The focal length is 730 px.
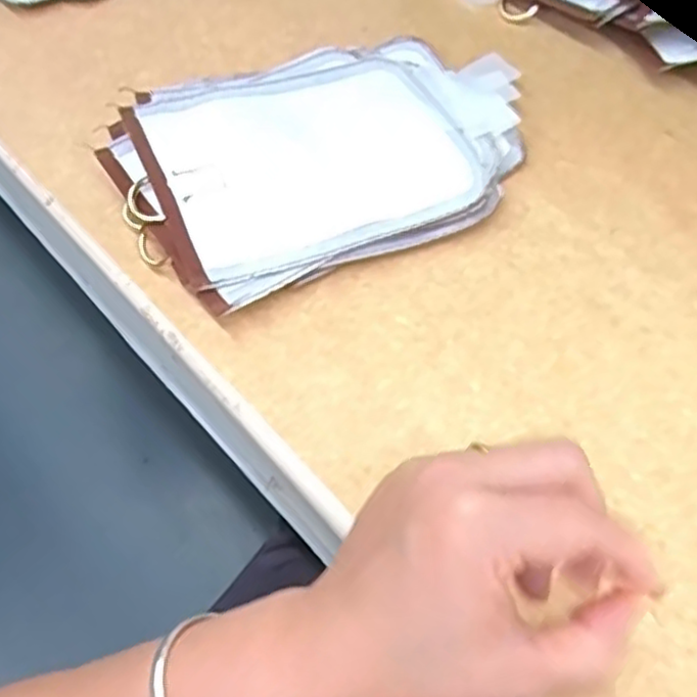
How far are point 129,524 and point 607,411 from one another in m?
1.219

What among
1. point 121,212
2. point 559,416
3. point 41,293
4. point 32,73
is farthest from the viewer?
point 41,293

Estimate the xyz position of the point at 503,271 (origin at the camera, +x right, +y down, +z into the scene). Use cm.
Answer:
(8.7, -4.3, 40.9)

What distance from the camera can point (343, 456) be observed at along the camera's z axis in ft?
1.155

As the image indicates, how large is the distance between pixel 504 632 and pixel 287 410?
0.180 meters

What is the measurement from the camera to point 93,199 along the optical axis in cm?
43.1

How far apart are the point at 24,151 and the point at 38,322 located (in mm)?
1028

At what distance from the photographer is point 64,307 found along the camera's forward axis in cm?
140.4

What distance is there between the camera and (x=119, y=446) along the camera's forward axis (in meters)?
1.431

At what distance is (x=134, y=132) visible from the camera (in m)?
0.404

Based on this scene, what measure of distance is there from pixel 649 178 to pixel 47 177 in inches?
14.40

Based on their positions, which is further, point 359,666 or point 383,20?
point 383,20

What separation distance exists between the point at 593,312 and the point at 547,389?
5.6 cm

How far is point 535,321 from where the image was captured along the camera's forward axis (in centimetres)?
39.2

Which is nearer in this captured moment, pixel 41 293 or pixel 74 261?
pixel 74 261

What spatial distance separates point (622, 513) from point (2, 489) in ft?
4.363

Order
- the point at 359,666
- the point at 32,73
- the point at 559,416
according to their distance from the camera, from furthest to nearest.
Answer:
1. the point at 32,73
2. the point at 559,416
3. the point at 359,666

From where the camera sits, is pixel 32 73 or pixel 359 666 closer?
pixel 359 666

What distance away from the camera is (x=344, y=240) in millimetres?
401

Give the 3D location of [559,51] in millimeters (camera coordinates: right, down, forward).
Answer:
(142, -199, 486)

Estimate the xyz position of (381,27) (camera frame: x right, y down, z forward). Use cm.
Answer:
(2.3, -22.6, 51.1)

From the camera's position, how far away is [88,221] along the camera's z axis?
42.5 cm

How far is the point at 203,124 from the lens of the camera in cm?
41.4
